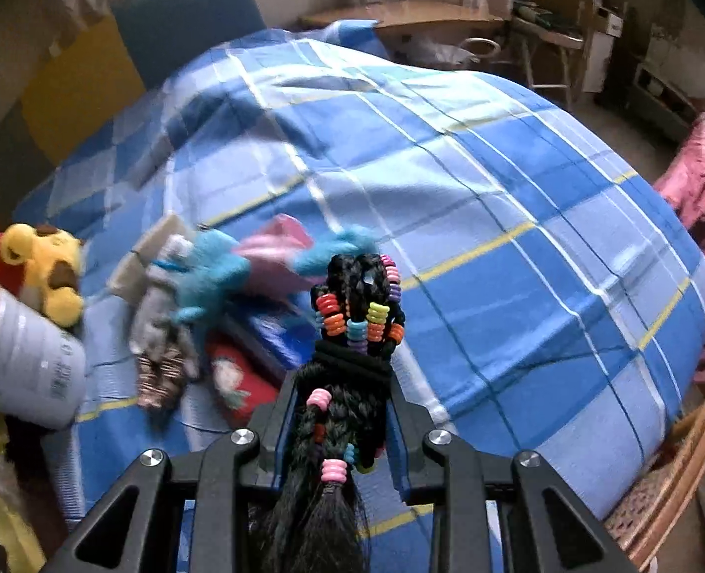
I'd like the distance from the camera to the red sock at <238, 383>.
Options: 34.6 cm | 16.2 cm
16.2 cm

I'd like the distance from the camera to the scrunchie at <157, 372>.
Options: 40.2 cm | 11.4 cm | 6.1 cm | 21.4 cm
21.4 cm

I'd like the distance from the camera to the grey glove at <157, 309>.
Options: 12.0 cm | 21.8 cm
21.8 cm

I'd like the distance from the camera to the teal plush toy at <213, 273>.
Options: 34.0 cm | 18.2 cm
18.2 cm

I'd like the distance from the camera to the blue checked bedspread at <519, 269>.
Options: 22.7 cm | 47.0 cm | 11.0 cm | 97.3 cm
22.7 cm

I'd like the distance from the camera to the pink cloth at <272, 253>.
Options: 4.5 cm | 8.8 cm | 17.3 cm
17.3 cm

